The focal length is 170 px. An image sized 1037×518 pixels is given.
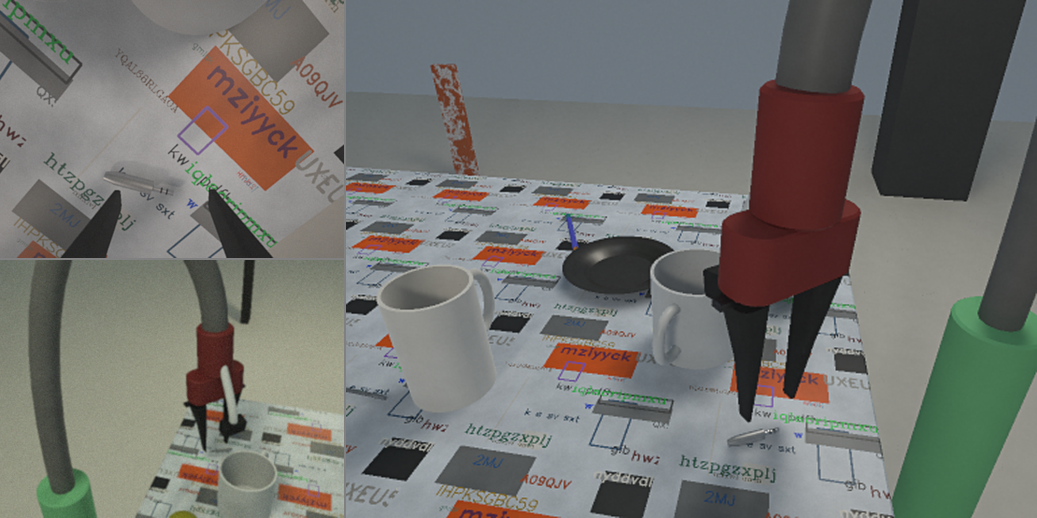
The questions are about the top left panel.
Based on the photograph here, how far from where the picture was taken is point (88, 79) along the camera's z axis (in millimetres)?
94

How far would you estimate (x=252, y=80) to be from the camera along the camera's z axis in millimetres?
97

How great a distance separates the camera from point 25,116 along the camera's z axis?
0.320 ft

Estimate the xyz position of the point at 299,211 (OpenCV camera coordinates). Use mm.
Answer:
(82, 54, 116)

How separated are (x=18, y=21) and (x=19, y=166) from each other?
0.282 feet

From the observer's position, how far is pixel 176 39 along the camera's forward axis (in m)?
0.091

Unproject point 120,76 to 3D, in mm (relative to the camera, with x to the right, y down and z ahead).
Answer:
(-30, -29, 95)

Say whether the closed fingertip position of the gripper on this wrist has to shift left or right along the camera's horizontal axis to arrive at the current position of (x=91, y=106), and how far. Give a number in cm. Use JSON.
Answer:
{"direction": "left", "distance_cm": 4.3}

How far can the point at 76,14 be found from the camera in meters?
0.087

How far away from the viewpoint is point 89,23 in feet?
0.289

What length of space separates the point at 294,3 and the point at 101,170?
0.462 feet

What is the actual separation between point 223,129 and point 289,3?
0.233 feet

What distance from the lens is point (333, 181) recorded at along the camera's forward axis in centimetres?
11.2

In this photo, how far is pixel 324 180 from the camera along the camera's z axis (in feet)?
0.367

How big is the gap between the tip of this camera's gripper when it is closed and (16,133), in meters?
0.099

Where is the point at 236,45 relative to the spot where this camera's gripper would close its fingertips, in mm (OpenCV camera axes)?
(38, -79, 8)

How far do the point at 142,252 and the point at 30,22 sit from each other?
0.523ft

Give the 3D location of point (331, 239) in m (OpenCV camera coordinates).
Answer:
(0.963, 0.673, 1.097)

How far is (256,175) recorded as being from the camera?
110 millimetres

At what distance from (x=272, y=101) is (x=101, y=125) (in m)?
0.100

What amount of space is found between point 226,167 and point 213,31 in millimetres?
78
